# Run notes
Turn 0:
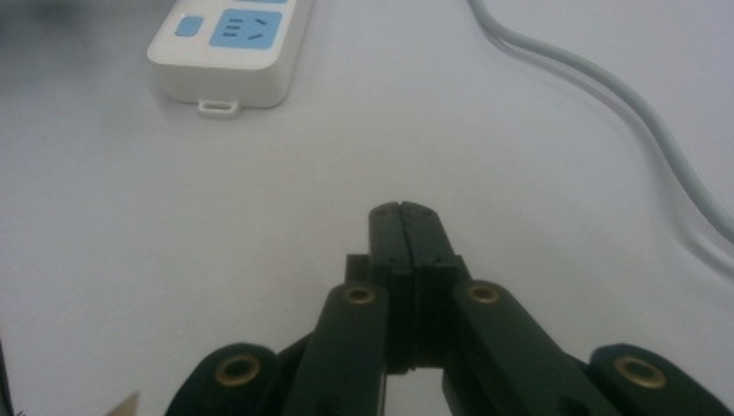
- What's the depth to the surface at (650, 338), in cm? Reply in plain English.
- From the viewpoint of this photo, the surface at (650, 338) is 15.5 centimeters away.
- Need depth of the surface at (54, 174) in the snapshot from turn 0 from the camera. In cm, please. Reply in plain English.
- The estimated depth of the surface at (54, 174) in the snapshot from turn 0 from the camera is 19.0 centimeters.
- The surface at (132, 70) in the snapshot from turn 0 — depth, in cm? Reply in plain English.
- Along the camera's viewing axis, the surface at (132, 70) in the snapshot from turn 0 is 23.0 centimeters out.
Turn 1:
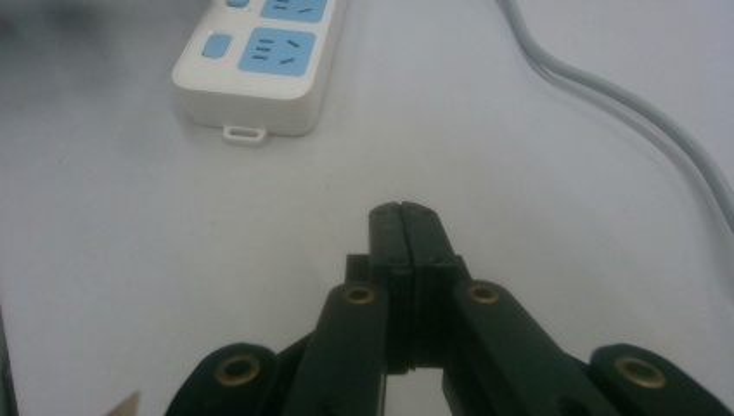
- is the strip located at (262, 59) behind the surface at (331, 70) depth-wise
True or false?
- false
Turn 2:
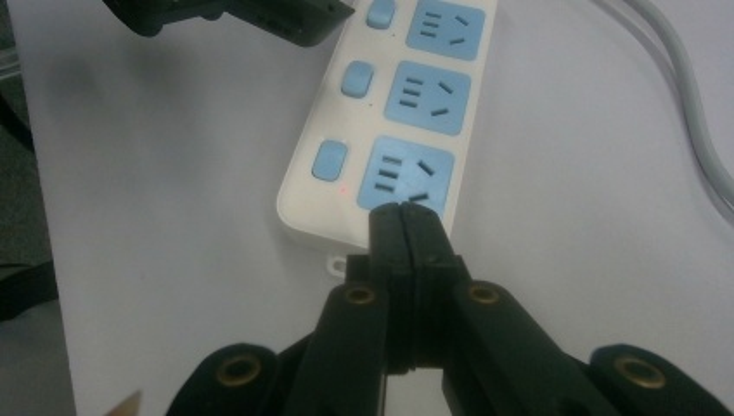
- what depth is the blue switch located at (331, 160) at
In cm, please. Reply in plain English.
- From the viewpoint of this photo, the blue switch located at (331, 160) is 15.5 centimeters away.
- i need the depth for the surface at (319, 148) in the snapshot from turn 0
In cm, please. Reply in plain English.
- From where the picture was taken, the surface at (319, 148) in the snapshot from turn 0 is about 20.2 centimeters away.
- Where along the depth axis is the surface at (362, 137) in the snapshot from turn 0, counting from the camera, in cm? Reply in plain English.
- The distance between the lens and the surface at (362, 137) in the snapshot from turn 0 is 20.6 centimeters.
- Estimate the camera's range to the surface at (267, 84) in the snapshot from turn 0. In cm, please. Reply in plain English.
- The camera's distance to the surface at (267, 84) in the snapshot from turn 0 comes out to 20.1 centimeters.
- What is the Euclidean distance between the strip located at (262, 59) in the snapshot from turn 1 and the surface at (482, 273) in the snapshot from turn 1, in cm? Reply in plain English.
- distance from the strip located at (262, 59) in the snapshot from turn 1 to the surface at (482, 273) in the snapshot from turn 1 is roughly 14.9 centimeters
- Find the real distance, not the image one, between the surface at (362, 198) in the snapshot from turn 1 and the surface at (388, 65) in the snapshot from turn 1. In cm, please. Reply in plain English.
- The Euclidean distance from the surface at (362, 198) in the snapshot from turn 1 to the surface at (388, 65) in the snapshot from turn 1 measures 9.8 centimeters.
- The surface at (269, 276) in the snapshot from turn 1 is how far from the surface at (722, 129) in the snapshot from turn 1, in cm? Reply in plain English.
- The straight-line distance between the surface at (722, 129) in the snapshot from turn 1 and the surface at (269, 276) in the snapshot from turn 1 is 26.4 centimeters.
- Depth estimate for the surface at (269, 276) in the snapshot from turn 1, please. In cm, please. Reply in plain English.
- The distance from the camera to the surface at (269, 276) in the snapshot from turn 1 is 16.6 centimeters.
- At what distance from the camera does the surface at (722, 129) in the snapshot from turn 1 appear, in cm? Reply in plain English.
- From the lens, the surface at (722, 129) in the snapshot from turn 1 is about 21.6 centimeters away.
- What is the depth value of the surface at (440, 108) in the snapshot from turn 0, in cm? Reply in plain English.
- The surface at (440, 108) in the snapshot from turn 0 has a depth from the camera of 21.9 centimeters.
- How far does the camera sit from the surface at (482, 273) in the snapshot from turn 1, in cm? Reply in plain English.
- Along the camera's viewing axis, the surface at (482, 273) in the snapshot from turn 1 is 17.0 centimeters out.
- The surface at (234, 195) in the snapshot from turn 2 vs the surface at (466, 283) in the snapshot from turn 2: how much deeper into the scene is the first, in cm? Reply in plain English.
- Measured from the camera, the surface at (234, 195) in the snapshot from turn 2 sits behind the surface at (466, 283) in the snapshot from turn 2 by 10.4 centimeters.
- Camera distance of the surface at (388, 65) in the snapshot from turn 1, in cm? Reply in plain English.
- The camera sees the surface at (388, 65) in the snapshot from turn 1 at a depth of 23.3 centimeters.
